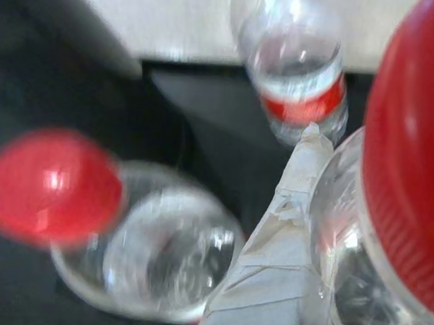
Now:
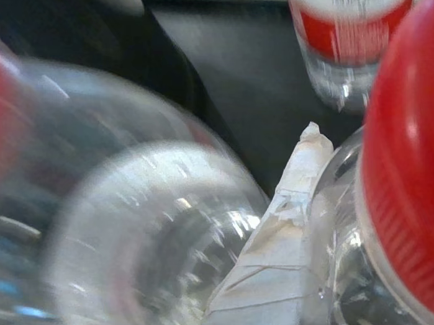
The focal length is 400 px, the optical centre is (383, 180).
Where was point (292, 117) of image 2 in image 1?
[263, 158]
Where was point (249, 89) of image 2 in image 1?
[230, 137]
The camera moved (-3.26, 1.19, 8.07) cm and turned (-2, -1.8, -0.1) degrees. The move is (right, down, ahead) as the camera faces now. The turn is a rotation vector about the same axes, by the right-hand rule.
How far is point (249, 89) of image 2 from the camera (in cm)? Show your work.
Same point in image 1: (230, 137)
Lens distortion: small
Corrected for the turn = (230, 137) rotated by (2, 1.8, 0.1) degrees = (244, 123)
Disparity in y = 123 - 89 = 34 px
Pixels from centre = 123 - 180 = -57 px
Depth = (focal length · move down - pixels from centre · move ahead) / disparity = (400 · 1.19 - (-57) · 8.07) / 34 = (476 - (-459.99)) / 34 = 935.99 / 34 = 27.5 cm
